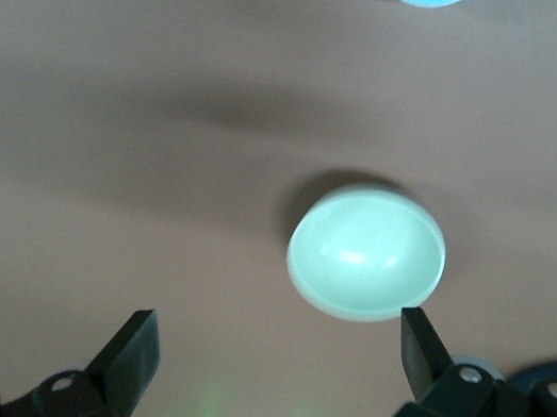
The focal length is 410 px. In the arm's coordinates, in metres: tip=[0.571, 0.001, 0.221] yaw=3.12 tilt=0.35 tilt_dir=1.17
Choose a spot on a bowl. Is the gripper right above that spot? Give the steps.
Bowl: pixel (364, 254)
Where the gripper would land: (325, 125)
Error right in the image ≈ 0.040 m
Error up in the image ≈ -0.127 m
Image right, in the arm's axes = (cos(yaw), sin(yaw)) = (cos(3.12), sin(3.12)) = (-1.000, 0.022)
Image up, in the arm's axes = (-sin(yaw), cos(yaw)) = (-0.022, -1.000)
Move = error right × image right + error up × image up = 0.040 × (-1.000, 0.022) + (-0.127) × (-0.022, -1.000) = (-0.037, 0.128) m
Target = tip + move = (0.571, 0.001) + (-0.037, 0.128) = (0.534, 0.129) m
Distance to move = √((-0.037)² + 0.128²) = 0.133 m
Lined up (within 0.02 m)? 0.133 ≥ 0.02, so no
